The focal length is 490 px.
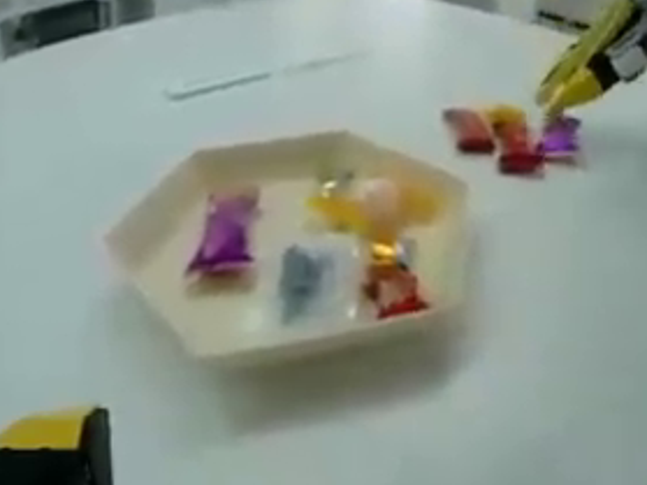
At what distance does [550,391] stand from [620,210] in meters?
0.193

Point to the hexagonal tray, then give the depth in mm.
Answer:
(293,244), 276 mm

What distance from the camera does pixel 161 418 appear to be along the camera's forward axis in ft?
0.681

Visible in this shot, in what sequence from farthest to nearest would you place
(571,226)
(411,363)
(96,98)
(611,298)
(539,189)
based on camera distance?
1. (96,98)
2. (539,189)
3. (571,226)
4. (611,298)
5. (411,363)

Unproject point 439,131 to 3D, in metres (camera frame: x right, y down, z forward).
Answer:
(0.108, -0.104, 0.443)

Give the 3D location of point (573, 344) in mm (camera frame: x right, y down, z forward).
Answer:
(128, 55, 227)

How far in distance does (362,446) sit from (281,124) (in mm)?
344

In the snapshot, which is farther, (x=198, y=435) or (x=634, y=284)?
(x=634, y=284)

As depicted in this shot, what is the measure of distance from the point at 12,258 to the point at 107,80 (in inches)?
16.55

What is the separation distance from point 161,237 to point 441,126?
286 millimetres

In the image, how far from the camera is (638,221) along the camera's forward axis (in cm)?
30.9

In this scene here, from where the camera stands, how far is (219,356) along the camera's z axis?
20.2cm

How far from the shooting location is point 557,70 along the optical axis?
0.414 meters

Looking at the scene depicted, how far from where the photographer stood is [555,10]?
4336mm

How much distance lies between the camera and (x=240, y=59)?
26.34 inches

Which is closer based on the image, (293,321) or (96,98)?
(293,321)

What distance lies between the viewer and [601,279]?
265mm

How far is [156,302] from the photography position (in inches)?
9.53
